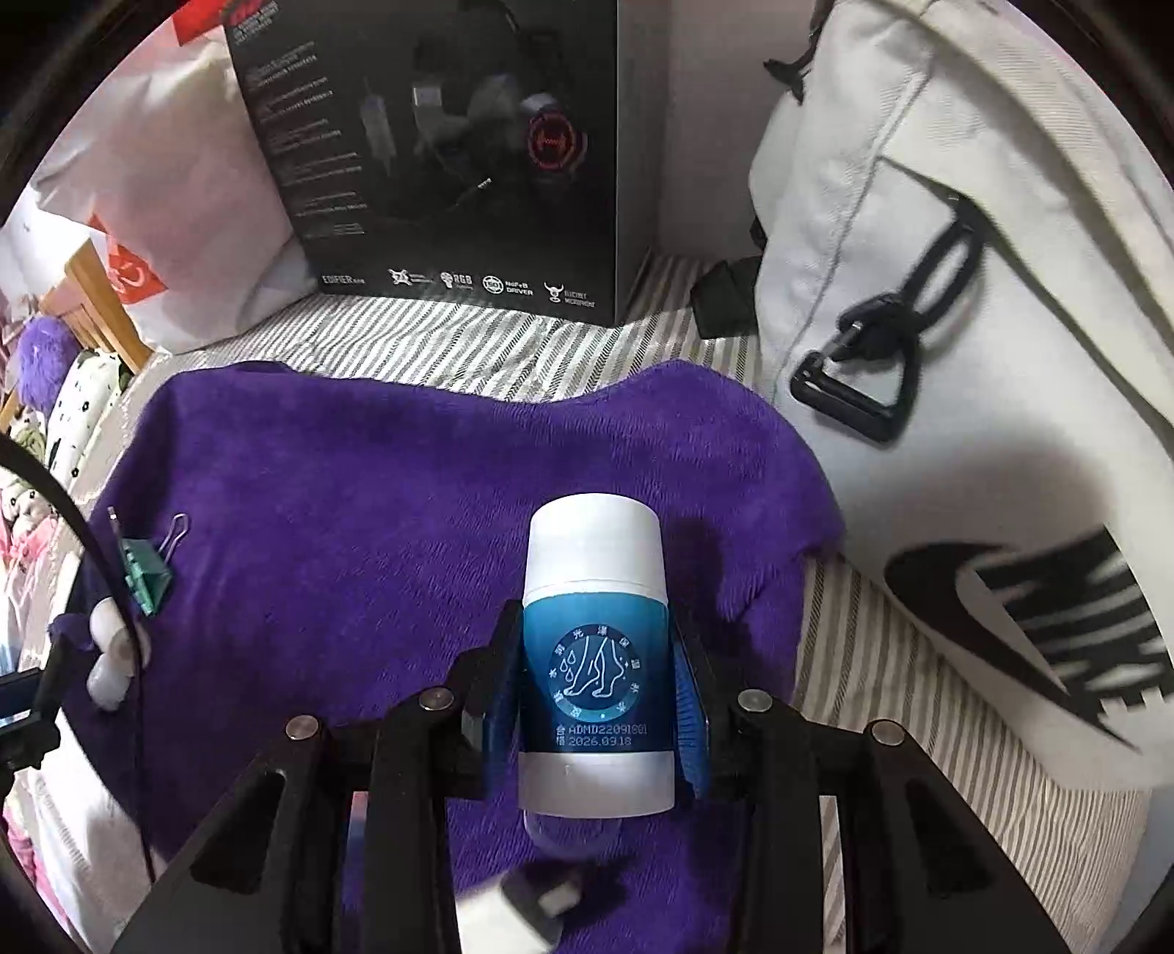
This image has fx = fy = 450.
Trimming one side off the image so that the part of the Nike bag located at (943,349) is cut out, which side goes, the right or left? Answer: Right
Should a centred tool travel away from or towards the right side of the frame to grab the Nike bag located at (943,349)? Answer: Towards
